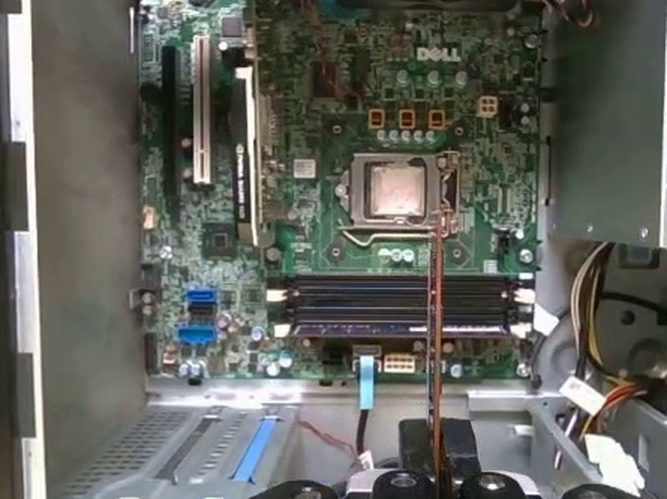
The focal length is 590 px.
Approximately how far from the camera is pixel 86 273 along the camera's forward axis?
0.31 meters

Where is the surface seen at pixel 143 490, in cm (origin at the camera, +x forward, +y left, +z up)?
(26.8, 8.4, -10.7)

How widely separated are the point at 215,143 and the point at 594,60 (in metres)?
0.22

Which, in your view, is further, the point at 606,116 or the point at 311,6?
the point at 311,6

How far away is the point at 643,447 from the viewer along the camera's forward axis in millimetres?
308

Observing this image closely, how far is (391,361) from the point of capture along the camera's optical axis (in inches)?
14.19

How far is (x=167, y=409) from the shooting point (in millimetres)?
379

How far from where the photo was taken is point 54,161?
0.28 metres

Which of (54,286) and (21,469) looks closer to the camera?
(21,469)

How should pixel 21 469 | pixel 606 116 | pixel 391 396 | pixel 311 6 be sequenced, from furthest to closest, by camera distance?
pixel 391 396 > pixel 311 6 > pixel 606 116 > pixel 21 469

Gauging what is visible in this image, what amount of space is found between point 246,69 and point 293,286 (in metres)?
0.13

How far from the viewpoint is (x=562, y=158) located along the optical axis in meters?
0.34

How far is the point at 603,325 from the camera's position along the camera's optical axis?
370 mm

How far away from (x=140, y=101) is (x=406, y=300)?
0.20 meters

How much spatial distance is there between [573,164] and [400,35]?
5.10 inches

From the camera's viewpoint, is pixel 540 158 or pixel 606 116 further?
pixel 540 158

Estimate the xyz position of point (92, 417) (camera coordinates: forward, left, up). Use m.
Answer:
(0.318, 0.125, -0.088)

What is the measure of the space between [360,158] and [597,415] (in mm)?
210

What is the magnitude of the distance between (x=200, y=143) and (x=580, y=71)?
22.0 centimetres

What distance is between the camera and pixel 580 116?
0.31 meters

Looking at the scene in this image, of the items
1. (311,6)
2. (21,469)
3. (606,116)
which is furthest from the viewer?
(311,6)

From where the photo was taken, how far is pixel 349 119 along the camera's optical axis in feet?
1.20

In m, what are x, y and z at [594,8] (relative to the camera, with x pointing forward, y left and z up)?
(0.288, -0.131, 0.122)
